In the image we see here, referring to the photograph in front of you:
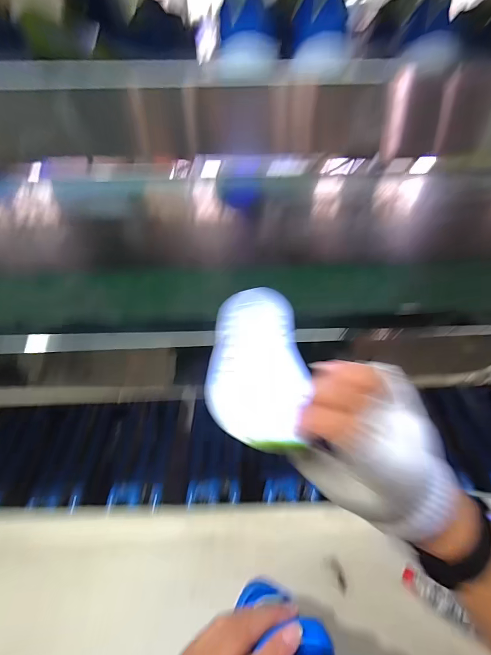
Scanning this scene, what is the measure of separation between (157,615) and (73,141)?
0.57 m

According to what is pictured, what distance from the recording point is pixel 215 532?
498 millimetres

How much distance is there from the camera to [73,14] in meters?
0.51

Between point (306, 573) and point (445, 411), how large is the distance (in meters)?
0.50

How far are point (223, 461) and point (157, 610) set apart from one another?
0.808ft

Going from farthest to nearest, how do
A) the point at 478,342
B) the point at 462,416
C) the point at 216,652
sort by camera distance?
the point at 462,416 > the point at 478,342 > the point at 216,652

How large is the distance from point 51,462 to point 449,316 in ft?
2.53

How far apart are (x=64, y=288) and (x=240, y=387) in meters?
0.32

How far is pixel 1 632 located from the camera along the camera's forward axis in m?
0.43

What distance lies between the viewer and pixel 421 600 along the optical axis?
16.70 inches

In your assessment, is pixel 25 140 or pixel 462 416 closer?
pixel 25 140

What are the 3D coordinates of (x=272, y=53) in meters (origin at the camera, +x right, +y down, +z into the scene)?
(0.029, -0.291, 0.368)

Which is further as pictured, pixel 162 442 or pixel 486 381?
pixel 162 442

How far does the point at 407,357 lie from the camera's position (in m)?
0.64

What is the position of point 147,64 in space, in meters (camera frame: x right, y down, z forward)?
(-0.095, -0.254, 0.335)

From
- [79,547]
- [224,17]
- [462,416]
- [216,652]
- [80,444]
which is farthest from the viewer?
[462,416]

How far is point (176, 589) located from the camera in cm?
45.4

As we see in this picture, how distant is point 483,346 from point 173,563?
1.883ft

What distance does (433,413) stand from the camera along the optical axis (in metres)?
0.81

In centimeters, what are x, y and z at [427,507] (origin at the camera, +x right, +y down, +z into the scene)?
(13.7, 13.6, 26.1)

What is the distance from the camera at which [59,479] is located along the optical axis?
2.083ft

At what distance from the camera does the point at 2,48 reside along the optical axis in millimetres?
430

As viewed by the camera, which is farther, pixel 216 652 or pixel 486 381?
pixel 486 381
